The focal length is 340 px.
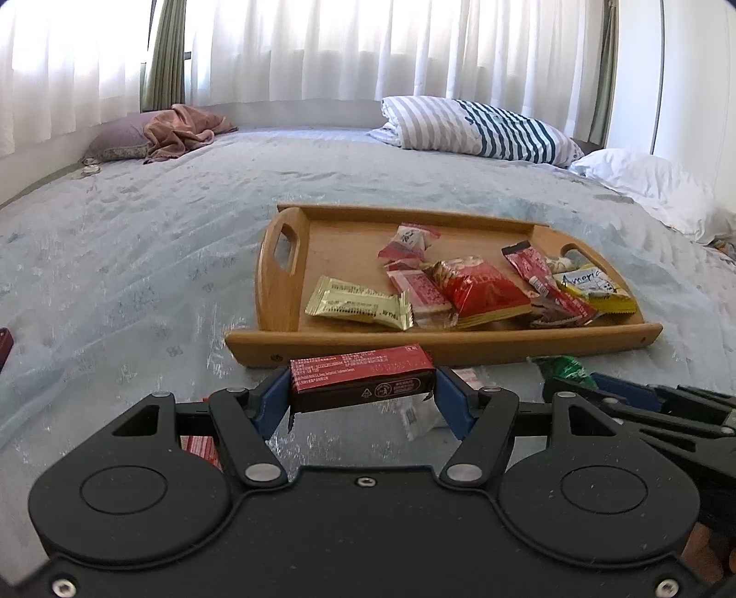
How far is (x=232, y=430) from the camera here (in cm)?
7.5

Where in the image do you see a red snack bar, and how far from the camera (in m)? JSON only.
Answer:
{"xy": [361, 377], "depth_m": 0.133}

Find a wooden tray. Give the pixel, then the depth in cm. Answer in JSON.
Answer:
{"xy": [442, 342], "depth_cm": 20.8}

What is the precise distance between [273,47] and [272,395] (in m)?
1.71

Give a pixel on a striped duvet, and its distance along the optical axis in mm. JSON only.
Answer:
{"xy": [474, 126], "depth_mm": 1141}

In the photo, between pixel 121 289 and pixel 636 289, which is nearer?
pixel 121 289

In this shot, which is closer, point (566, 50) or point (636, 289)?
point (636, 289)

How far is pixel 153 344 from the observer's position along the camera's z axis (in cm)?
20.2

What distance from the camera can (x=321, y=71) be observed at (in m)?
1.37

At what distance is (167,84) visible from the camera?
3.804ft

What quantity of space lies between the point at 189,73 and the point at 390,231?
5.240 ft

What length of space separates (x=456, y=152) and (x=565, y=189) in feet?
1.38

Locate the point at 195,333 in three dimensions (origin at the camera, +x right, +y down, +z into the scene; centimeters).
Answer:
(-12.0, 3.1, 21.9)

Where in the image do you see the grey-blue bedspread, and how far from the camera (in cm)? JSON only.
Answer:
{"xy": [138, 257], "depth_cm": 30.2}

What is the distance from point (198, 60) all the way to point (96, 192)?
1173 millimetres

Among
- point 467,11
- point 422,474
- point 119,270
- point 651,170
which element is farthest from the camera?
point 467,11

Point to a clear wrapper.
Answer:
[419,414]

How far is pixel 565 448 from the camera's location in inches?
2.39

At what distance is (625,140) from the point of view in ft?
3.98

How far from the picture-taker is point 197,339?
215mm

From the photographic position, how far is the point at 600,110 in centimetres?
139.2

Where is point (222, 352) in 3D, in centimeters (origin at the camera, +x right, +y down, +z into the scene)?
(-9.5, 4.1, 21.0)

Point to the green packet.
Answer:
[559, 368]
